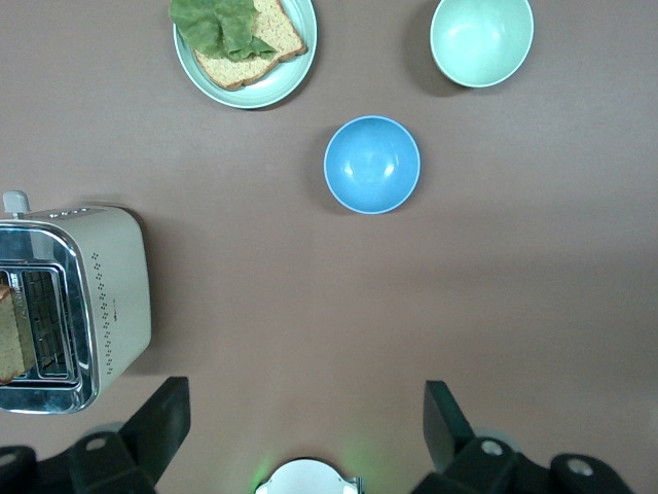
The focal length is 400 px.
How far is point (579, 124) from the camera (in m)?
0.595
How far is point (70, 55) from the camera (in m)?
0.575
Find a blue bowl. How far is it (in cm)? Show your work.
Position in the image: (371, 156)
Opposite edges: (372, 115), (372, 213)
Span in the image = 213 - 115 = 98 px
Real span ≈ 13.6 cm
Distance from the camera = focal length * real span / span in the image = 400 * 13.6 / 98 = 55.5 cm
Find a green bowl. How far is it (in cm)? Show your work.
Position in the image: (480, 38)
Opposite edges: (431, 43), (531, 43)
Span in the image = 531 - 431 = 100 px
Real span ≈ 13.1 cm
Distance from the camera = focal length * real span / span in the image = 400 * 13.1 / 100 = 52.4 cm
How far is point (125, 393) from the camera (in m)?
0.695
